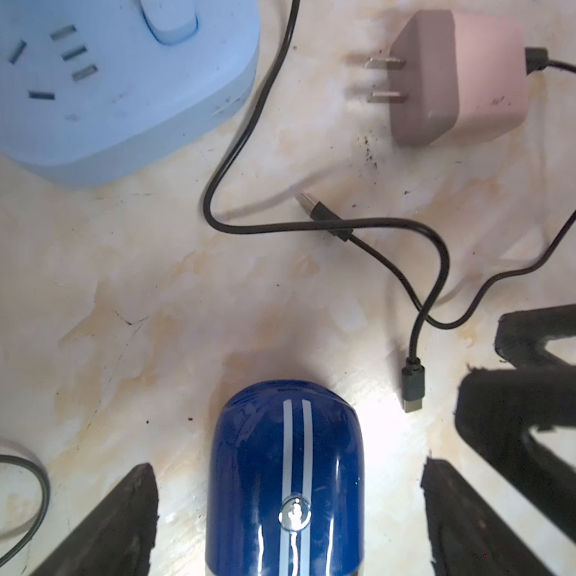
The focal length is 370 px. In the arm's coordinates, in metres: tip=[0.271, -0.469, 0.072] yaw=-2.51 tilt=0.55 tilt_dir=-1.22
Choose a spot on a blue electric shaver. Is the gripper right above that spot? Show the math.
Blue electric shaver: pixel (287, 500)
Where the gripper would land: (271, 450)
Error right in the picture ≈ 0.006 m
Error up in the picture ≈ -0.014 m
Picture right, in the arm's axes = (cos(yaw), sin(yaw)) = (cos(-2.51), sin(-2.51)) = (-0.807, -0.590)
Picture up, in the arm's axes = (-sin(yaw), cos(yaw)) = (0.590, -0.807)
Move = error right × picture right + error up × picture up = 0.006 × (-0.807, -0.590) + (-0.014) × (0.590, -0.807) = (-0.013, 0.008) m
Target = tip + move = (0.271, -0.469) + (-0.013, 0.008) = (0.258, -0.461) m
Distance to move = √((-0.013)² + 0.008²) = 0.015 m
Lined up (within 0.02 m)? 0.015 < 0.02, so yes
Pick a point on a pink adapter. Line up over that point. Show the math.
Pink adapter: pixel (461, 76)
Where the gripper would land: (271, 450)
Error right in the picture ≈ 0.073 m
Error up in the picture ≈ 0.125 m
Picture right, in the arm's axes = (cos(yaw), sin(yaw)) = (cos(-2.51), sin(-2.51)) = (-0.807, -0.590)
Picture up, in the arm's axes = (-sin(yaw), cos(yaw)) = (0.590, -0.807)
Move = error right × picture right + error up × picture up = 0.073 × (-0.807, -0.590) + 0.125 × (0.590, -0.807) = (0.015, -0.144) m
Target = tip + move = (0.271, -0.469) + (0.015, -0.144) = (0.286, -0.613) m
Distance to move = √(0.015² + (-0.144)²) = 0.145 m
Lined up before the move (within 0.02 m)? 0.145 ≥ 0.02, so no
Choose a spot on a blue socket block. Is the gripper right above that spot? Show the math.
Blue socket block: pixel (74, 62)
Where the gripper would land: (271, 450)
Error right in the picture ≈ -0.062 m
Error up in the picture ≈ 0.116 m
Picture right, in the arm's axes = (cos(yaw), sin(yaw)) = (cos(-2.51), sin(-2.51)) = (-0.807, -0.590)
Picture up, in the arm's axes = (-sin(yaw), cos(yaw)) = (0.590, -0.807)
Move = error right × picture right + error up × picture up = -0.062 × (-0.807, -0.590) + 0.116 × (0.590, -0.807) = (0.118, -0.057) m
Target = tip + move = (0.271, -0.469) + (0.118, -0.057) = (0.389, -0.526) m
Distance to move = √(0.118² + (-0.057)²) = 0.131 m
Lined up (within 0.02 m)? 0.131 ≥ 0.02, so no
